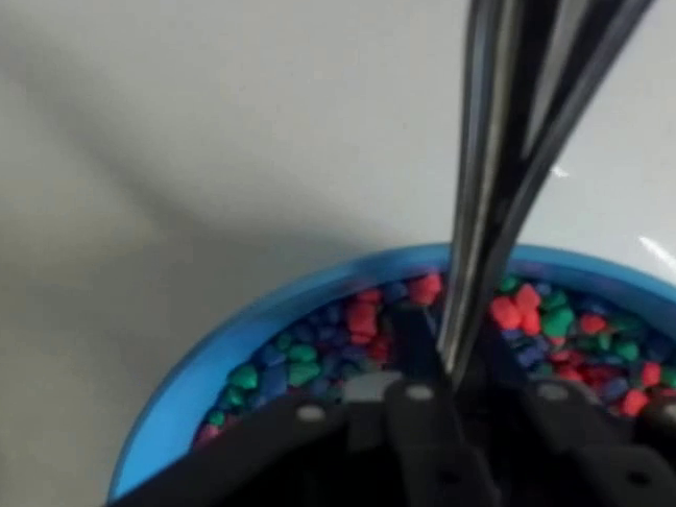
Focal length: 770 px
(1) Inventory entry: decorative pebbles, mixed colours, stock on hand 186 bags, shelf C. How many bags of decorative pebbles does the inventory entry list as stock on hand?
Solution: The entry lists 186 bags on hand.
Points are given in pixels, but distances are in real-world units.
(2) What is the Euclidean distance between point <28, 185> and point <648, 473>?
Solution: 19.1cm
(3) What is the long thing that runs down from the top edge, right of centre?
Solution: A shiny, elongated metallic object
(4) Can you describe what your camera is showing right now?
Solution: A round blue container of small red, green and blue pebble-like pieces sits on a pale surface, with a dark gripper and a shiny, elongated metallic object in front of it.
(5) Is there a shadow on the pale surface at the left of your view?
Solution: Yes, a soft shadow falls across the pale surface on the left.
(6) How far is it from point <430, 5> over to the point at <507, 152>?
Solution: 9.8cm
